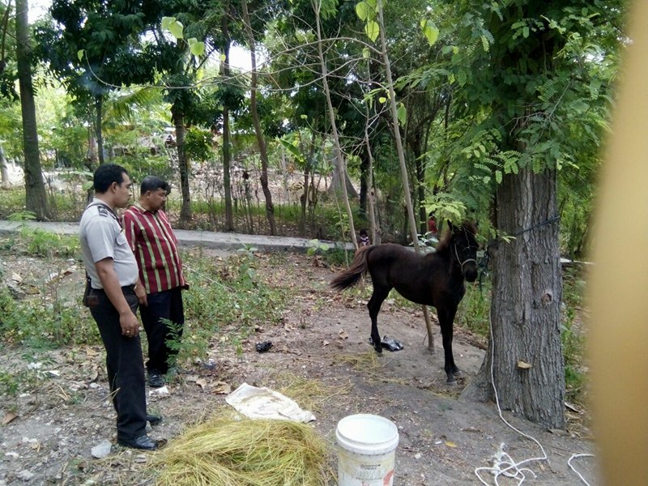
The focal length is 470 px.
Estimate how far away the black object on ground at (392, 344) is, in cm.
567.6
